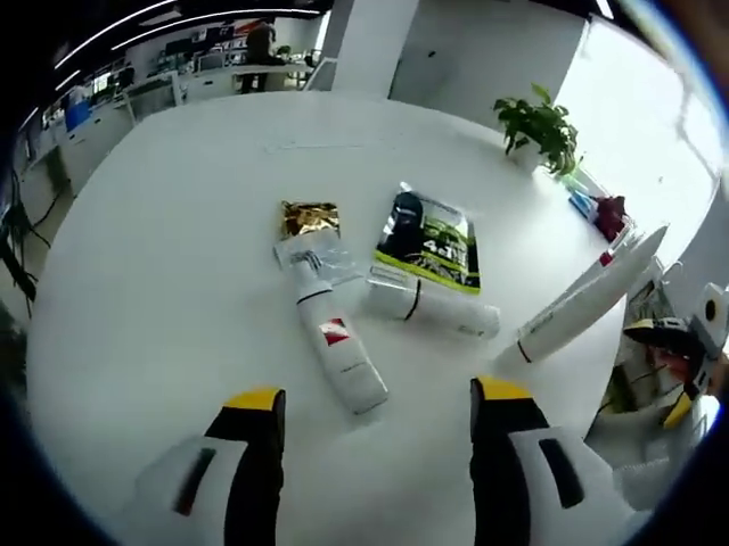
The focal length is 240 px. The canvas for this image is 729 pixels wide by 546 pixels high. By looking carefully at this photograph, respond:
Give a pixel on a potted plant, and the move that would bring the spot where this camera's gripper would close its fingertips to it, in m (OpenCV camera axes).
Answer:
(540, 126), offset (0.600, -0.561, 0.438)

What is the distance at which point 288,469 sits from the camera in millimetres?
108

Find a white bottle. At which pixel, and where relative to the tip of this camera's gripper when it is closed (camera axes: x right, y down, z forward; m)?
[433, 308], offset (0.053, -0.022, 0.058)

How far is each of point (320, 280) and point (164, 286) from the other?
0.492 feet

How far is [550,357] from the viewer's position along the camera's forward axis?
205 millimetres

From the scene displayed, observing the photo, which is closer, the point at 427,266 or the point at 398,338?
the point at 398,338

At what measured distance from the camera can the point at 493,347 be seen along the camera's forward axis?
0.200 m

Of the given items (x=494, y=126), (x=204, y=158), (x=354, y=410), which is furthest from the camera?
(x=494, y=126)

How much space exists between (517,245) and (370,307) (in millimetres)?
276

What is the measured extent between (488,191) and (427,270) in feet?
1.012

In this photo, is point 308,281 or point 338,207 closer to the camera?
point 308,281

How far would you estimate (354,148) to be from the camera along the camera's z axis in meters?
0.399

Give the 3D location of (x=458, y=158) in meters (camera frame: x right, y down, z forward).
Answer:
(0.218, -0.279, 0.513)

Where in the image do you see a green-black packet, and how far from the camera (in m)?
(429, 237), 0.269 m

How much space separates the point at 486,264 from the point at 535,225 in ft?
0.821

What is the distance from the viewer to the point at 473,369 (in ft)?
0.598

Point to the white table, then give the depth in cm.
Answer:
(171,284), 16.2 cm

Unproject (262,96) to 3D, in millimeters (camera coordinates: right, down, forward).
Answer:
(-372, -617, 610)

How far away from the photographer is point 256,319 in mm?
169

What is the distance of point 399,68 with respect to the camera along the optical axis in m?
2.539

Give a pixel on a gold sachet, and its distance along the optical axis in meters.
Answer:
(310, 216), 0.250 meters

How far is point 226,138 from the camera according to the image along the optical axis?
1.151 ft
